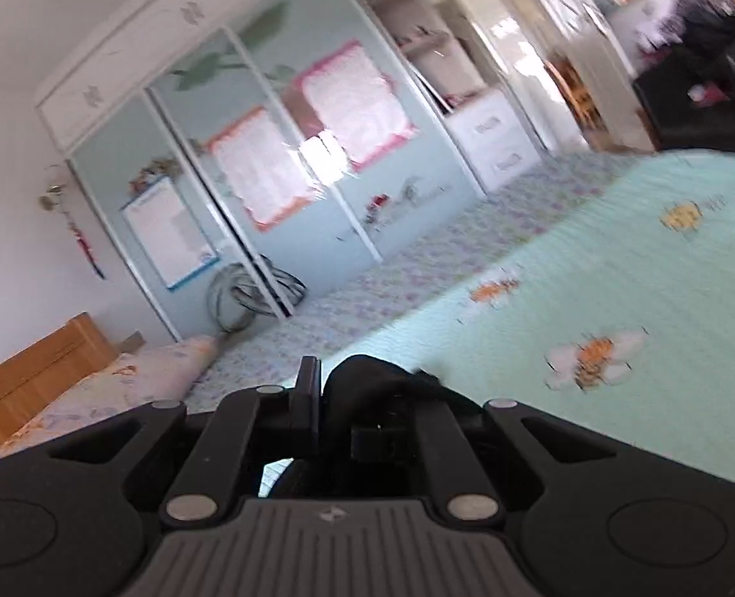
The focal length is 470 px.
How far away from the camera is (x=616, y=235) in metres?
0.798

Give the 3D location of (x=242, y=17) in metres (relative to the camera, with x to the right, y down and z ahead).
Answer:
(-0.731, -1.661, 2.425)

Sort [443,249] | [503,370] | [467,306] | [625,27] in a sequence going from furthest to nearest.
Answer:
[625,27] > [443,249] > [467,306] > [503,370]

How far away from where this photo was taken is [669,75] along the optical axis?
1.515 meters

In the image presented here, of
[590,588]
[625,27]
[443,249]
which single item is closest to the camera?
[590,588]

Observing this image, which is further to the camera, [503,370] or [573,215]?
[573,215]

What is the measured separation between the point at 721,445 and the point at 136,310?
3.052 metres

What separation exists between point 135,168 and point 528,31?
3.070 m

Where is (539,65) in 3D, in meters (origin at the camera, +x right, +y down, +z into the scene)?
(1.398, -1.799, 3.298)

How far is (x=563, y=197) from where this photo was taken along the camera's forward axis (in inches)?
47.12

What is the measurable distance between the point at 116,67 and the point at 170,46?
417 mm

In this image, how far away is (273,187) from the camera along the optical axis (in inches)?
108.71

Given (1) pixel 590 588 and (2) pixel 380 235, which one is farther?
(2) pixel 380 235

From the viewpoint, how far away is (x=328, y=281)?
2.924 m

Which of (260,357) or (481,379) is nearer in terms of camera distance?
(481,379)

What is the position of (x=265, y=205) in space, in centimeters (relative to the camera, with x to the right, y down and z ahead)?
(-61.3, -55.6, 279.9)

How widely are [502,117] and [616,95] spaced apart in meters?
0.915

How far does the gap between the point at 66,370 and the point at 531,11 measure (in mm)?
3813

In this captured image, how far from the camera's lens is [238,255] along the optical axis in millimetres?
2883

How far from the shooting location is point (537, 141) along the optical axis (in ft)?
8.672

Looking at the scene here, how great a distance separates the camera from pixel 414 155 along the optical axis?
8.670 feet

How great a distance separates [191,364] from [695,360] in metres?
1.802

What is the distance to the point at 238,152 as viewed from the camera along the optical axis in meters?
2.707
